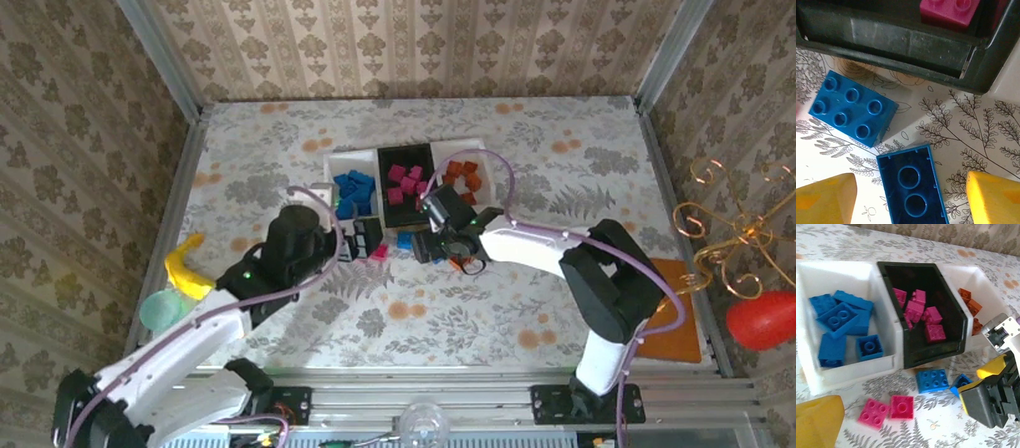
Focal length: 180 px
> Give me the side offset to the containers seen at (849, 371), measured from the fingertips. In mm, please. Answer in a sentence.
The left/right gap between the gripper fingers and the containers seen at (849, 371) measures 106 millimetres left.
> How far past the fingertips, in the pointing direction, is the containers seen at (849, 371)? In mm, please. Answer in a sentence.
Looking down the gripper's axis, the fingertips are behind the containers seen at (849, 371) by 121 millimetres.
